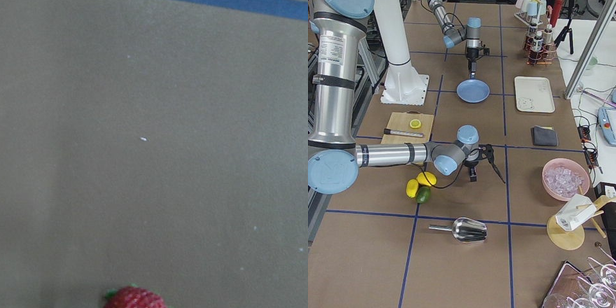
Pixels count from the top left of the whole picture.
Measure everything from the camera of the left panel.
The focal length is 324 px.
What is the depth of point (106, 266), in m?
0.157
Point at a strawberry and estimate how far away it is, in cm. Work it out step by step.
Location: (135, 306)
Endpoints: (103, 303), (164, 303)
Size in the image = 164 - 103 = 61 px
Physical size ≈ 2.7 cm
Depth = focal length × physical size / size in the image = 324 × 2.7 / 61 = 14.3 cm
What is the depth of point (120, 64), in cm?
16.5
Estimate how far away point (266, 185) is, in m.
0.156
